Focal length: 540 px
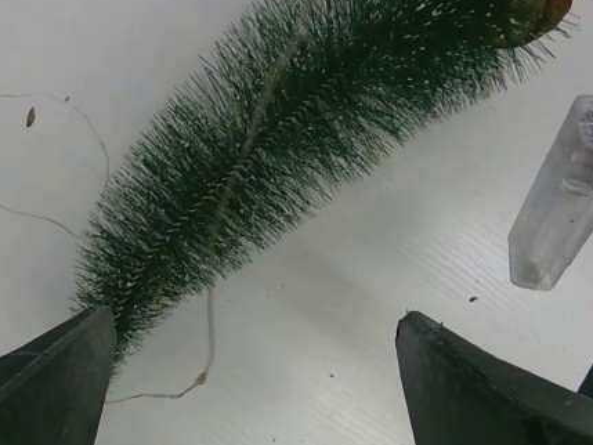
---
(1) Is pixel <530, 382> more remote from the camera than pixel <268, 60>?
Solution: Nope
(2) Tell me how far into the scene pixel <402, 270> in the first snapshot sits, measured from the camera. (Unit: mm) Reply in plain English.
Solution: 371 mm or so.
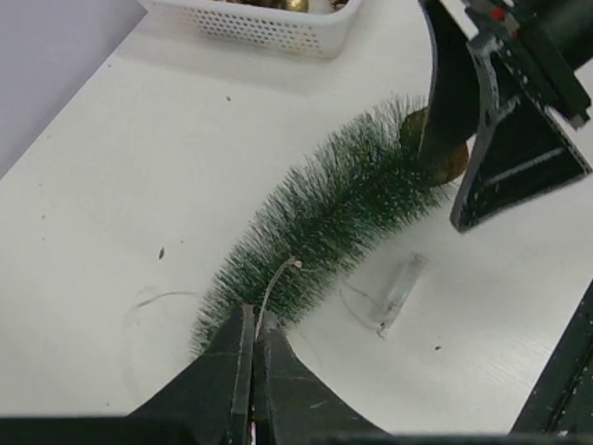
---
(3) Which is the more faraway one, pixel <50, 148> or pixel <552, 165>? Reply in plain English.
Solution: Probably pixel <50, 148>.
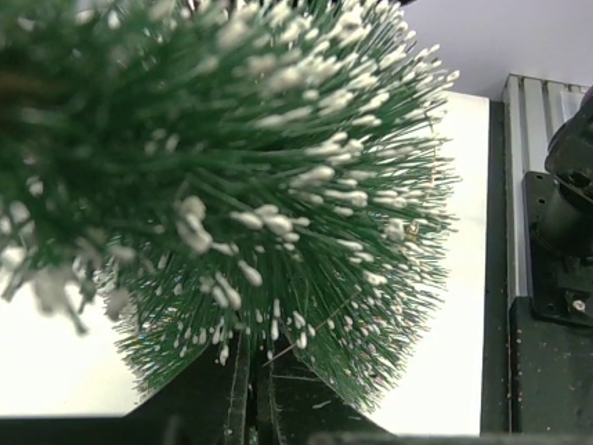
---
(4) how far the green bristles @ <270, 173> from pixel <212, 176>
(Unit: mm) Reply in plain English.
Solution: About 10 mm.
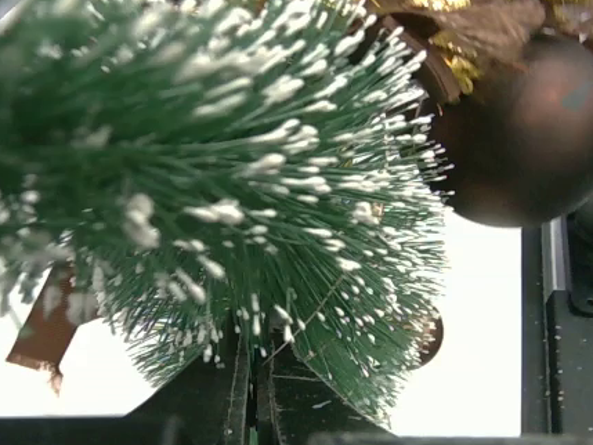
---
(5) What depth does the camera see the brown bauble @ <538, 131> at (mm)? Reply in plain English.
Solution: Depth: 122 mm.
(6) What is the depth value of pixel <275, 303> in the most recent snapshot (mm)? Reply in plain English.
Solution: Depth: 106 mm.
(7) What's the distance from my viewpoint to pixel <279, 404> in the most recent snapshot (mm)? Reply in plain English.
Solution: About 81 mm from the camera.
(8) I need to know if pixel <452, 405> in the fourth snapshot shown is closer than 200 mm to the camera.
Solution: Nope
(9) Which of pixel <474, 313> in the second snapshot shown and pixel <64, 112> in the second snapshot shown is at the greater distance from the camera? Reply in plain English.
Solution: pixel <64, 112> in the second snapshot shown
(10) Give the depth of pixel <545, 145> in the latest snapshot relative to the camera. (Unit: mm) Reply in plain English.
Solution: About 123 mm from the camera.
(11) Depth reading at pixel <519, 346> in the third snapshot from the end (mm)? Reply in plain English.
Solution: Somewhere near 533 mm.
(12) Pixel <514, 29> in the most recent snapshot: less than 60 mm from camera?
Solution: Nope
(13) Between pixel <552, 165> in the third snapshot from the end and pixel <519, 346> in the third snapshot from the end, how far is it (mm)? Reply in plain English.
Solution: About 262 mm apart.
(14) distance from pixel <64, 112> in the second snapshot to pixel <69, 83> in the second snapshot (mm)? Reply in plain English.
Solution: ~44 mm
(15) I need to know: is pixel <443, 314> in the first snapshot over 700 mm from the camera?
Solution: Nope
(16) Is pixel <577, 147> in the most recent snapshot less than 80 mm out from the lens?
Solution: Nope
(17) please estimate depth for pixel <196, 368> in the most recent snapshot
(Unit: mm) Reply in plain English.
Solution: I'd say 98 mm.
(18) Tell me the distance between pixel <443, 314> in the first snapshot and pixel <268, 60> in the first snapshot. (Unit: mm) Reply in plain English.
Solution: Around 201 mm, point to point.
